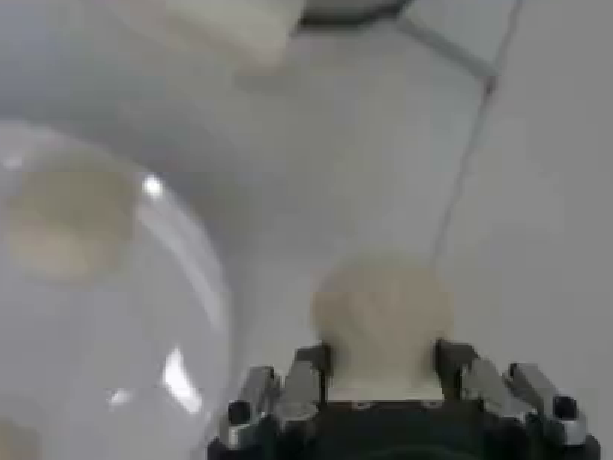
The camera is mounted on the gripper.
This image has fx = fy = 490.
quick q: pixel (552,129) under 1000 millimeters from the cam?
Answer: Yep
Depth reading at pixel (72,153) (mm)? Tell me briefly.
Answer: From where the picture was taken, pixel (72,153) is about 388 millimeters away.
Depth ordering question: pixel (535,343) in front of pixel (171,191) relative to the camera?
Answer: Nope
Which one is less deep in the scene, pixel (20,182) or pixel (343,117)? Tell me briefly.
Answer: Between pixel (20,182) and pixel (343,117), the one closer to the camera is pixel (20,182).
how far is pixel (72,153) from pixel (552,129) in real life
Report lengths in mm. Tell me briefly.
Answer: Between pixel (552,129) and pixel (72,153), the distance is 566 millimeters.
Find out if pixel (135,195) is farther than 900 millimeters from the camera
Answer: Nope
